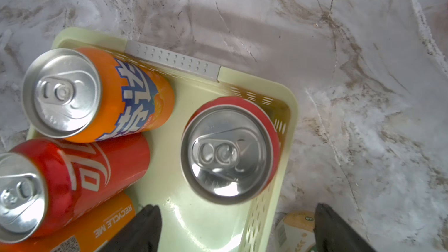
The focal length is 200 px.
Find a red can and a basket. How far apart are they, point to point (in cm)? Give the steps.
Red can: at (43, 182), depth ≈ 12.4 cm
Basket: at (213, 240), depth ≈ 22.8 cm
Difference across the image ≈ 13.9 cm
Depth difference = 22.8 − 12.4 = 10.4 cm
Distance = √(difference across the image² + depth difference²) = √(13.9² + 10.4²) = 17.4 cm
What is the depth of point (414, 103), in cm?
21.2
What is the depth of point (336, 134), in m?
0.219
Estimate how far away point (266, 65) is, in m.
0.230
